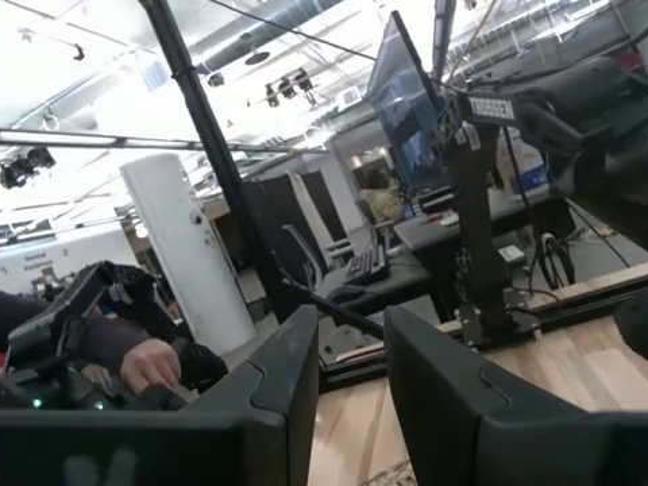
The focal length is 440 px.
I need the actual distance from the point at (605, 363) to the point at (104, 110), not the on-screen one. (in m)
4.683 m
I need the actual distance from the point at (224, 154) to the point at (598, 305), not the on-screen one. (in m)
0.701 m
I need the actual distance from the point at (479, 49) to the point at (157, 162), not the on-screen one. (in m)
3.669 m
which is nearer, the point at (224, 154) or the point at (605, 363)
the point at (605, 363)
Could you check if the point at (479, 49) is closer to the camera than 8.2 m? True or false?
true
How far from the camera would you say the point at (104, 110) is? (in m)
4.241 m
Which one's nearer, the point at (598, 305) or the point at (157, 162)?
the point at (598, 305)
